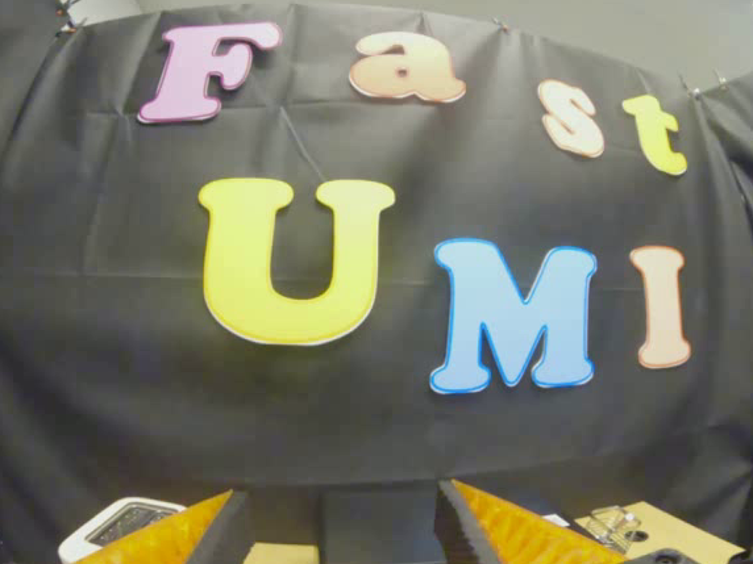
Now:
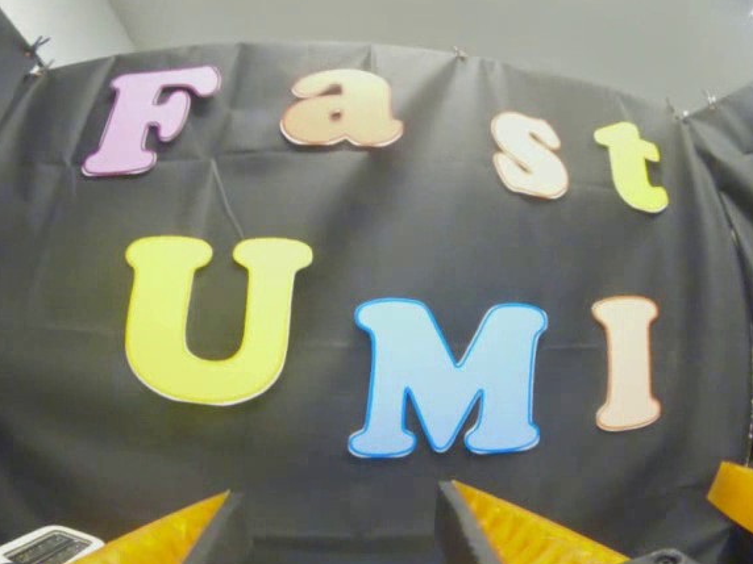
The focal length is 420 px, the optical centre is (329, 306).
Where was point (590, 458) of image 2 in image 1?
[633, 395]
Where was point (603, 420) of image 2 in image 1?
[644, 358]
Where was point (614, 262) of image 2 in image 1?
[646, 216]
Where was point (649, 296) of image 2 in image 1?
[676, 248]
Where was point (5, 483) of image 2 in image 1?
[52, 448]
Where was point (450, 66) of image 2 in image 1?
[496, 36]
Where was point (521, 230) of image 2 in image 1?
[569, 184]
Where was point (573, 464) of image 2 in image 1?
[620, 402]
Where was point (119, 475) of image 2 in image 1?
[197, 428]
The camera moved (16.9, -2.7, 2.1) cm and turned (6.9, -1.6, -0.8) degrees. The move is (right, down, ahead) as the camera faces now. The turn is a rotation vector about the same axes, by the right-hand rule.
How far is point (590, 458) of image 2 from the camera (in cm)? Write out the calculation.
Match in image 1: (633, 395)
Lens distortion: too large to triangulate
Depth ≈ 67.5 cm
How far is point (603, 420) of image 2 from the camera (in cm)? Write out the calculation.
Match in image 1: (644, 358)
Lens distortion: too large to triangulate
Depth ≈ 69.1 cm
